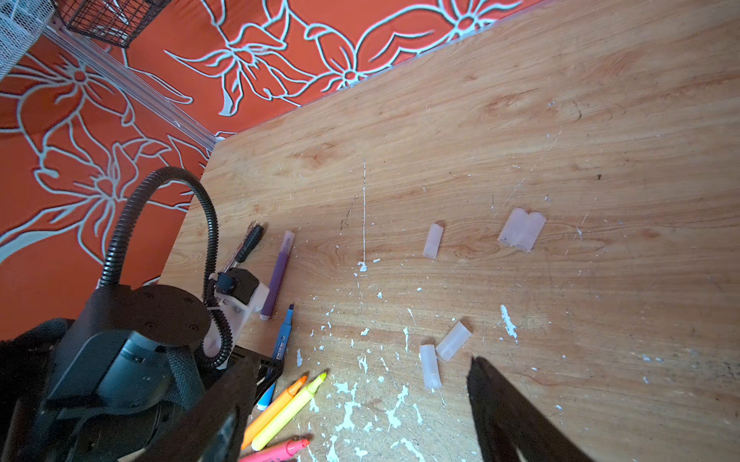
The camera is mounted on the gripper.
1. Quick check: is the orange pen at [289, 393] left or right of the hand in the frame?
Left.
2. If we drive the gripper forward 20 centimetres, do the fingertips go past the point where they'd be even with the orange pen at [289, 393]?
Yes.
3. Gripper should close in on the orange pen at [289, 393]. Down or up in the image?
Down.
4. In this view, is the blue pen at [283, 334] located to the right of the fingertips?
No.
